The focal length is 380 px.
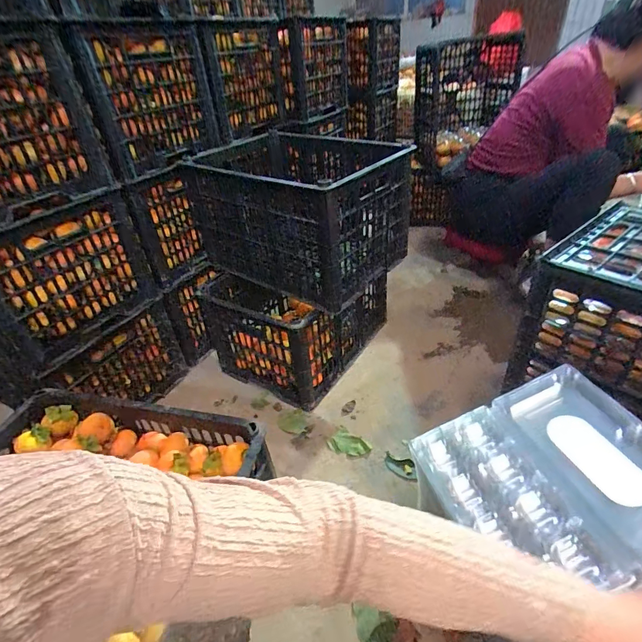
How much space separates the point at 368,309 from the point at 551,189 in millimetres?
866

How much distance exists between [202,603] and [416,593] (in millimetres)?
154

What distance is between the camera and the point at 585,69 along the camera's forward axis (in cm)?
114.2

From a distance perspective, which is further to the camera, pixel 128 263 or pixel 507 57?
pixel 507 57

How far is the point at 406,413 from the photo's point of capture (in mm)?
1014

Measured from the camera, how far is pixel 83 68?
2.191 feet

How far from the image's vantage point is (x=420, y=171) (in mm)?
1885

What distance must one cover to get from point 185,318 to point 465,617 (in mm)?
1026

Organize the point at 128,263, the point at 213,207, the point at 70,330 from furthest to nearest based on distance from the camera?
the point at 213,207 > the point at 128,263 > the point at 70,330

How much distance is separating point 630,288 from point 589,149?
104.0 centimetres

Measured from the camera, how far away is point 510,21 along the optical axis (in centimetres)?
212.4

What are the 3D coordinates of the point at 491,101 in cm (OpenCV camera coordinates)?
(89.8, -116.1, 198.7)

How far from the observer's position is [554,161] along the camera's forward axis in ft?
4.456

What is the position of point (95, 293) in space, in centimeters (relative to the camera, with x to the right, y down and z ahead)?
(-51.4, -6.2, 85.9)

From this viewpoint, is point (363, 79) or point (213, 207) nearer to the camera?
point (213, 207)

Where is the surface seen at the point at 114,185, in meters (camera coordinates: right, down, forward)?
(-0.459, -0.300, 0.836)

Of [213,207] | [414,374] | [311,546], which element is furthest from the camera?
[414,374]

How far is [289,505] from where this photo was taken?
27.2cm

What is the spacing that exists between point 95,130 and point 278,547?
2.857 ft

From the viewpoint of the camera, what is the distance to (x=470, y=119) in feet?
6.485

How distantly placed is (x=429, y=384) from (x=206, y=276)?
0.738m

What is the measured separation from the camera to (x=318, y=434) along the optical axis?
0.964 m

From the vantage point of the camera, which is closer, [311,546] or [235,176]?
[311,546]
